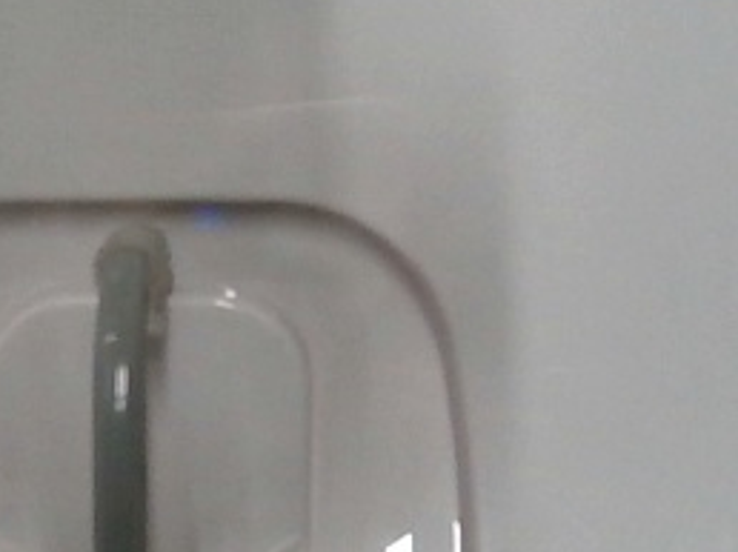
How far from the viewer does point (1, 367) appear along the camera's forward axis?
15.3cm

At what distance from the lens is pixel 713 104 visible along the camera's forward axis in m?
0.15

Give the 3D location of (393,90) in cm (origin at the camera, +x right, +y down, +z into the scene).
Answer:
(0.3, -2.5, 15.0)

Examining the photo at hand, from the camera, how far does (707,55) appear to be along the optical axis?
150 millimetres

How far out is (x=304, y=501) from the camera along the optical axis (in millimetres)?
157

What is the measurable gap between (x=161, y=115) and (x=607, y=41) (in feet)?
0.19

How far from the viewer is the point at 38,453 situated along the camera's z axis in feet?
0.51

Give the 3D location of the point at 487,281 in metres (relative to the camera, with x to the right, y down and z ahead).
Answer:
(0.015, 0.001, 0.154)

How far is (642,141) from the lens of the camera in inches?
5.96

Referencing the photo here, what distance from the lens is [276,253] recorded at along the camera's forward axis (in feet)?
0.50

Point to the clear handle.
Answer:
(118, 456)

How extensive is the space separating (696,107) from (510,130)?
2.4cm

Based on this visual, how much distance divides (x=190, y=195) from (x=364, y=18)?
0.03 m

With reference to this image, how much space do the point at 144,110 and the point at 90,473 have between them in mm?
52

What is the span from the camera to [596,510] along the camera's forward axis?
0.16 meters
